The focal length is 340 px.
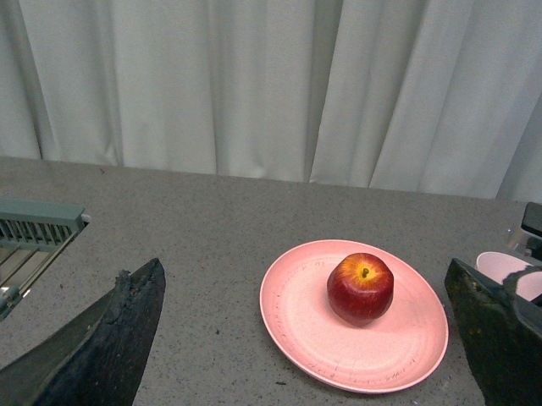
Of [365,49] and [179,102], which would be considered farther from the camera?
[179,102]

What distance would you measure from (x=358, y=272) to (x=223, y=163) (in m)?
0.441

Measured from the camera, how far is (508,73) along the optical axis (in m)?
0.580

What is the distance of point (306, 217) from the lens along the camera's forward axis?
2.023 ft

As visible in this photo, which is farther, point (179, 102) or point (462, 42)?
point (179, 102)

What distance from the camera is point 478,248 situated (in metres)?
0.568

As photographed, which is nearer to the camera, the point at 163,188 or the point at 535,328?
the point at 535,328

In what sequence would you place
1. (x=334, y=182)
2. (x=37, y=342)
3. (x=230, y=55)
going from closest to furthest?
1. (x=37, y=342)
2. (x=230, y=55)
3. (x=334, y=182)

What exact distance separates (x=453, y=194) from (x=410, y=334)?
424 mm

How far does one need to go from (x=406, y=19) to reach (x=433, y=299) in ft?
1.474

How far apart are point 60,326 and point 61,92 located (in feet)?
1.581

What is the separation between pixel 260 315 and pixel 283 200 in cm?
28.2

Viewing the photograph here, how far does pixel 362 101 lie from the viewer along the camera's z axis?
0.629 meters

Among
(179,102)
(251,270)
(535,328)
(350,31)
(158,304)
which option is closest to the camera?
(535,328)

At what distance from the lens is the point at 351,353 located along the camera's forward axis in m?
0.383

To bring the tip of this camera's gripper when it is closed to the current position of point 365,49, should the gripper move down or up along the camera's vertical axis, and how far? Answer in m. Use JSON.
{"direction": "up", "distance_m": 0.289}

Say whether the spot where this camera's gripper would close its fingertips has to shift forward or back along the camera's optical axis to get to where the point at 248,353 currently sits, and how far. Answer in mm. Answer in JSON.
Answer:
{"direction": "forward", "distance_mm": 280}

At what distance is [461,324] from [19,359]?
0.103 metres

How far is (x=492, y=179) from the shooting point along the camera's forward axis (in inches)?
27.41

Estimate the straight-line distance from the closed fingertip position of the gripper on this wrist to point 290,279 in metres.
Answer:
0.375

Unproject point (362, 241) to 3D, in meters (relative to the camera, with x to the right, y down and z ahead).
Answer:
(0.154, 0.056, 0.567)

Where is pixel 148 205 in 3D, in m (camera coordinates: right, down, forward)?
(-0.226, -0.006, 0.630)

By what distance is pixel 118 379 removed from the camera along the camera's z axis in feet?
0.248

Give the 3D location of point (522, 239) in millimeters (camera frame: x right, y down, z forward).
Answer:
(235, 29, 311)

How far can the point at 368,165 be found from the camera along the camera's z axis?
702 mm

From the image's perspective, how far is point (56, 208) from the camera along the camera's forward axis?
1.980 ft

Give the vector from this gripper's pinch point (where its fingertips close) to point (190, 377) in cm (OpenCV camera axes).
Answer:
(-9.4, 16.1, 25.3)
